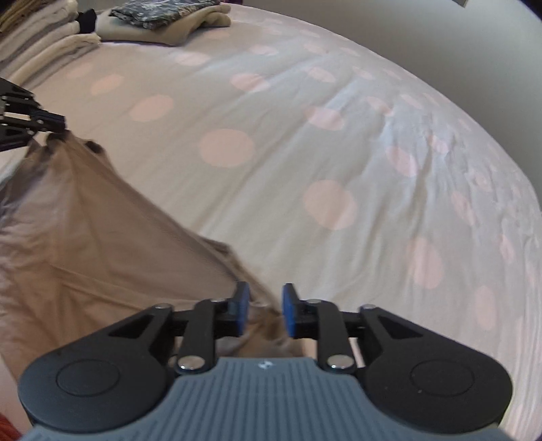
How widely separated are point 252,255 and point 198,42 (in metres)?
0.546

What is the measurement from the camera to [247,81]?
0.407 metres

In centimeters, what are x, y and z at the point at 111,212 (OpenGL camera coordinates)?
(-16.7, 2.0, -24.1)

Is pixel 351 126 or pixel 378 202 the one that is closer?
pixel 378 202

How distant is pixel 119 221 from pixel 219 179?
0.403 feet

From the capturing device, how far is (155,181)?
0.271 m

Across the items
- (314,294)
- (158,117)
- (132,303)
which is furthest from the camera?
(158,117)

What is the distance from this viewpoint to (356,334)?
83 millimetres

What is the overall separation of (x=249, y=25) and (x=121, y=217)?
0.723 m

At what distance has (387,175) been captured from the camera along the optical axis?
348 millimetres

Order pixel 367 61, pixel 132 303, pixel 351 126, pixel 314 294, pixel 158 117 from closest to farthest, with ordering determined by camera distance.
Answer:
1. pixel 132 303
2. pixel 314 294
3. pixel 158 117
4. pixel 351 126
5. pixel 367 61

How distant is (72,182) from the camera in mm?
245

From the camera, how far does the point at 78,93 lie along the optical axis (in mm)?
334

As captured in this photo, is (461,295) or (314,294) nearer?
(314,294)

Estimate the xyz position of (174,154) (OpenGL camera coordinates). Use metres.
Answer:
(-0.114, 0.094, -0.295)

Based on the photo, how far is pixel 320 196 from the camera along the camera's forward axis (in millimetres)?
302

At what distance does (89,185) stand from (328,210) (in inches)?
11.38

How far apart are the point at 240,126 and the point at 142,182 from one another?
0.157 meters

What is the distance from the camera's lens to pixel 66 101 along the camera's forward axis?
320mm

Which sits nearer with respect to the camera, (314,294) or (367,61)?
(314,294)

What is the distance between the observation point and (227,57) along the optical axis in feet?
1.475

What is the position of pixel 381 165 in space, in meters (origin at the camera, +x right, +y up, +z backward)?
(0.178, 0.099, -0.356)

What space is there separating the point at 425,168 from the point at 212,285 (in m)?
0.402
